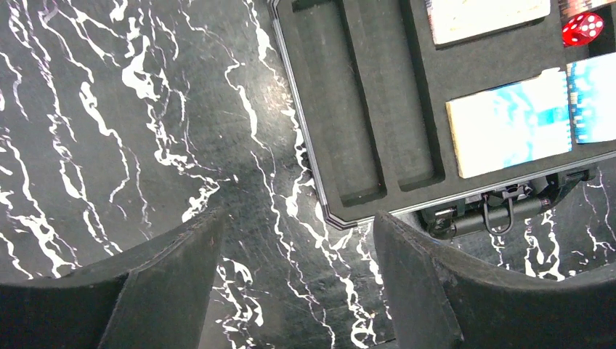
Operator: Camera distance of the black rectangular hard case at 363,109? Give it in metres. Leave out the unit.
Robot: 0.28
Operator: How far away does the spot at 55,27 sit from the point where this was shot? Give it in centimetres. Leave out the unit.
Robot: 29
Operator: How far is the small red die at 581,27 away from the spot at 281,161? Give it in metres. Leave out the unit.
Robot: 0.27
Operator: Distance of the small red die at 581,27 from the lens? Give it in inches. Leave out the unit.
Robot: 9
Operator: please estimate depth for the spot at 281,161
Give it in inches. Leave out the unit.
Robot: 12
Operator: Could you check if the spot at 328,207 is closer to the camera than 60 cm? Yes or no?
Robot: yes
